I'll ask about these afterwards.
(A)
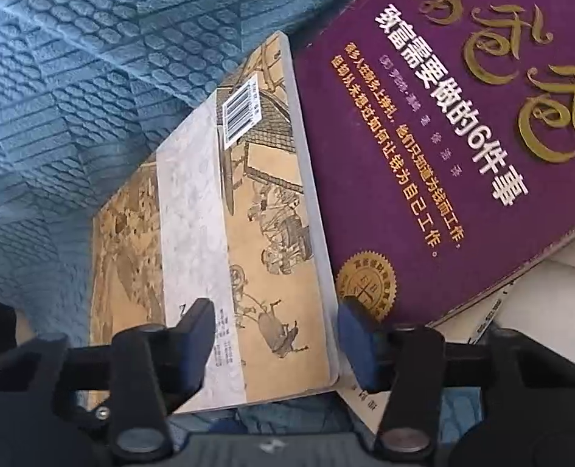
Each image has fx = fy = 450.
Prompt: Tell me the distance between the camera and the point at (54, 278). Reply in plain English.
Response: It's 40.8 centimeters away.

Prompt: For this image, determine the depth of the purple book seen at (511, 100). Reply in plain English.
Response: It's 12.6 centimeters away.

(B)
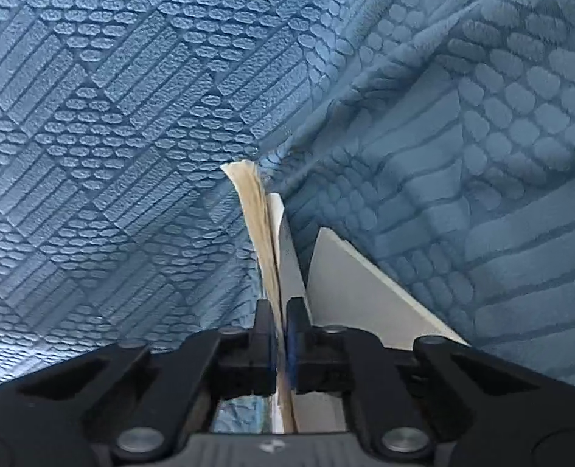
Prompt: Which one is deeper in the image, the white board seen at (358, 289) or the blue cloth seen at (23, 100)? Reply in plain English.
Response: Looks like the blue cloth.

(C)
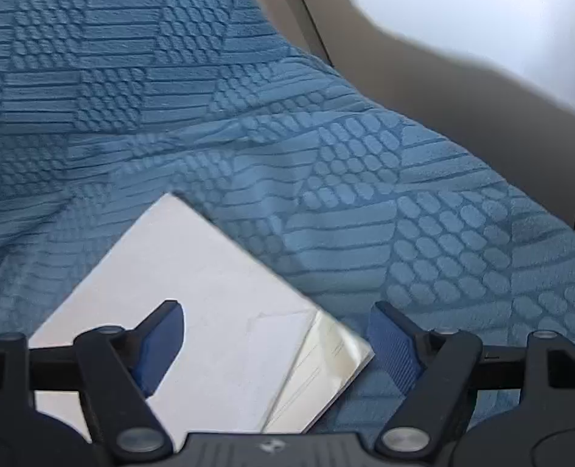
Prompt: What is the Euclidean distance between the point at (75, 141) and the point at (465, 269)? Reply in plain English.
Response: Looks like 30.9 centimeters.

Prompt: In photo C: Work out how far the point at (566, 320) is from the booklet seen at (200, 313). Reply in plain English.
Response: Estimated: 17.7 centimeters.

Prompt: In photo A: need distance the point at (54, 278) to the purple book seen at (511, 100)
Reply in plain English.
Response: Roughly 42.7 centimeters.

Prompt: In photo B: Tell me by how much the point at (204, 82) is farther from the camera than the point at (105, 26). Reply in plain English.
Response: About 3.5 centimeters further away.

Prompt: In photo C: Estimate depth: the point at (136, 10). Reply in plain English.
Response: 29.5 centimeters.

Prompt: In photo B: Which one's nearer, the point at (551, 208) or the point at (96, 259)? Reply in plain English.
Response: Should be the point at (551, 208).

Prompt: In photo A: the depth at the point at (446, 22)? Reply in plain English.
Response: 14.7 centimeters.

